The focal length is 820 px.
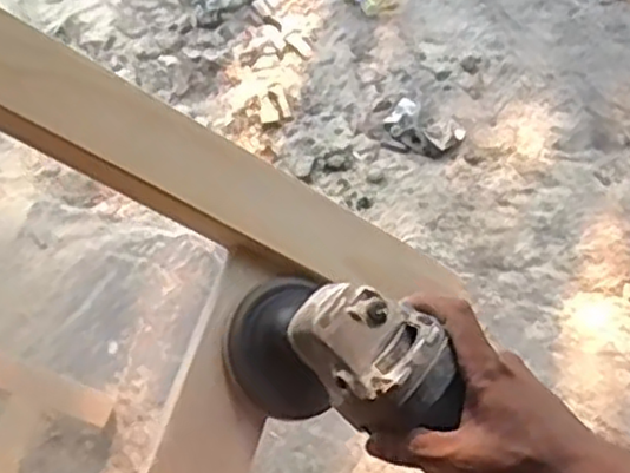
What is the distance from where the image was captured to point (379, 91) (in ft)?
6.57

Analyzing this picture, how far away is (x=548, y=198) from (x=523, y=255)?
16.5 centimetres

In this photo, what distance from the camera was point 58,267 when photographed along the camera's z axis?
6.013 ft

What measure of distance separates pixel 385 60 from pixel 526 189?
532mm

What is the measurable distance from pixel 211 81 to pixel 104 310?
2.179 feet

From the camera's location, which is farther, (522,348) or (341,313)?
(522,348)

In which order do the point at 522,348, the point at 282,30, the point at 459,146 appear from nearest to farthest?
the point at 522,348 → the point at 459,146 → the point at 282,30

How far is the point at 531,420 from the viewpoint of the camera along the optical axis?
45.6cm

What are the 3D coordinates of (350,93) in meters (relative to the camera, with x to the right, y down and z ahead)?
(0.090, -0.345, 2.023)

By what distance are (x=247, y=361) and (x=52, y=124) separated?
0.624ft

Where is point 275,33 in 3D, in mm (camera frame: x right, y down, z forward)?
(-96, -519, 2171)

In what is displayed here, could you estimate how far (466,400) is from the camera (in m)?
0.47

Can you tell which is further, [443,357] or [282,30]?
[282,30]

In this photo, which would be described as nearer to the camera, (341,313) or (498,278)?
(341,313)

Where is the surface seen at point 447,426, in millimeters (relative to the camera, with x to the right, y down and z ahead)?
(77, 111, 469)

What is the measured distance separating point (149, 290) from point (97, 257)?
165mm

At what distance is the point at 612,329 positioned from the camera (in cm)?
149.7

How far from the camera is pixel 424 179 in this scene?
179.8 centimetres

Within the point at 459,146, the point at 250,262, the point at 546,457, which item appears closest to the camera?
the point at 546,457

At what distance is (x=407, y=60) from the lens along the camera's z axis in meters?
2.04

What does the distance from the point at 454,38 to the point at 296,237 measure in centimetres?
162.2

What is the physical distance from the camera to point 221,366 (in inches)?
21.30

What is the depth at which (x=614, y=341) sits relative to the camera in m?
1.49
